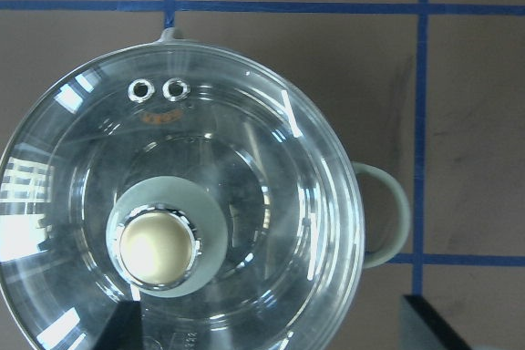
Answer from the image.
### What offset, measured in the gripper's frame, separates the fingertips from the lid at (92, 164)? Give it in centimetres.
The fingertips need to go 12.3 cm left, 3.2 cm up and 17.0 cm forward.

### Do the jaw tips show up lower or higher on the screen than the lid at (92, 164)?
In the image, the jaw tips appear lower than the lid at (92, 164).

